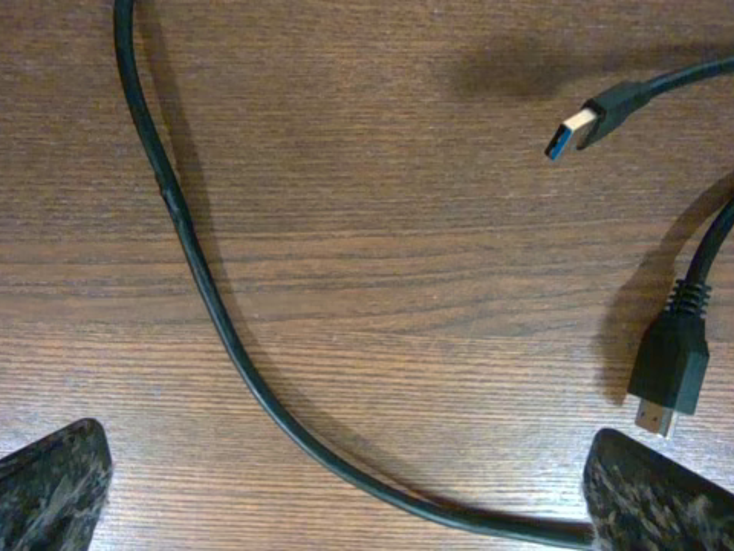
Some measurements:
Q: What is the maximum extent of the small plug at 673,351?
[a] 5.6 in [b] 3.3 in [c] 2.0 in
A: c
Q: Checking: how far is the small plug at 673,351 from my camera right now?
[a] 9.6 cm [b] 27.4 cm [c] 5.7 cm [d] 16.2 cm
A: d
